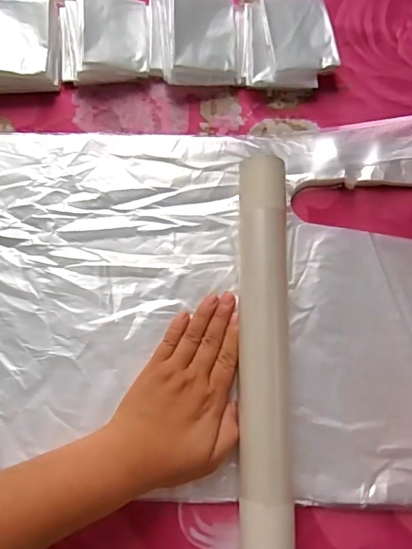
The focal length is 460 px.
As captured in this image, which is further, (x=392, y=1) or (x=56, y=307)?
(x=392, y=1)

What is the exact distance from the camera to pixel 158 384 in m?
0.349

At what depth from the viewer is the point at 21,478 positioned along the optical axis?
28.4 centimetres

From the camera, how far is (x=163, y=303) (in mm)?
390

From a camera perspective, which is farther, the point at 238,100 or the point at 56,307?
the point at 238,100

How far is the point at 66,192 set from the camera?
0.405 m

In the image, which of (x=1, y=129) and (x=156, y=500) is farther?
(x=1, y=129)

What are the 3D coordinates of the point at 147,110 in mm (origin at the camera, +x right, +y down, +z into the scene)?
(-57, -158, 435)

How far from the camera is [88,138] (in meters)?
0.416

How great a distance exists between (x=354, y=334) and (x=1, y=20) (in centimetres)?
43.1

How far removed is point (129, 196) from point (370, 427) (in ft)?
0.916

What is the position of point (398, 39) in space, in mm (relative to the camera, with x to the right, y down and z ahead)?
(188, -231, 462)

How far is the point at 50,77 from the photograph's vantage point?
0.421 meters

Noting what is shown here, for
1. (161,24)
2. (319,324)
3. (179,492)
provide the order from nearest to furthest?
1. (179,492)
2. (319,324)
3. (161,24)

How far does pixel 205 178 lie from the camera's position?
1.365ft

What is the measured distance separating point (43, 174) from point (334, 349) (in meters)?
0.297

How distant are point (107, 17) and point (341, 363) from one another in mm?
381

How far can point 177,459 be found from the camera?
0.326 metres

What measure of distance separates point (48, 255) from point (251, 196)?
183 millimetres

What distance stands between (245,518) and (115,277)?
0.212 meters

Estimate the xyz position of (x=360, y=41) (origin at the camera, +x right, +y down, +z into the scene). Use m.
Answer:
(0.151, -0.229, 0.460)

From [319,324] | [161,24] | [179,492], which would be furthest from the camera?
[161,24]

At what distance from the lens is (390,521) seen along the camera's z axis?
1.180ft
